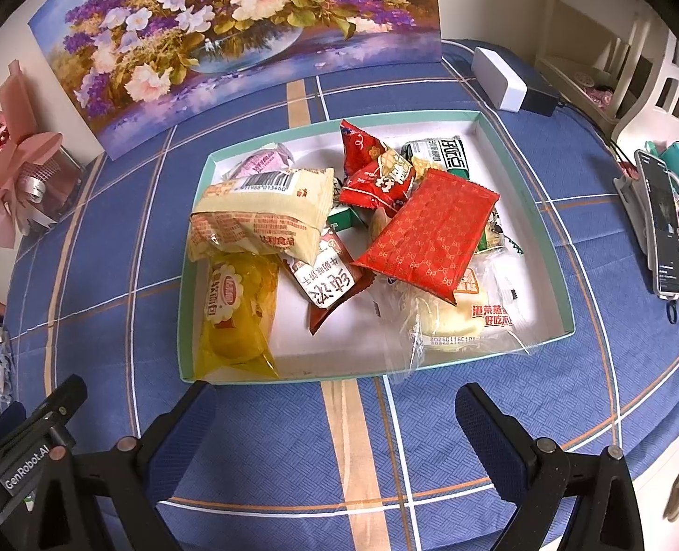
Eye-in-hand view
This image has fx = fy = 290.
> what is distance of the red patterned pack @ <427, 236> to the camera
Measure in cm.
15.9
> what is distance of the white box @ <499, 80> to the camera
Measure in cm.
24.9
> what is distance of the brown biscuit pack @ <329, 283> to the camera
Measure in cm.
19.2
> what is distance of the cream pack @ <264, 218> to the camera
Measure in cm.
14.6
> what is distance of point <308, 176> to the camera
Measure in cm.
15.8
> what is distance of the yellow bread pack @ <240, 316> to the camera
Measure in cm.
17.3
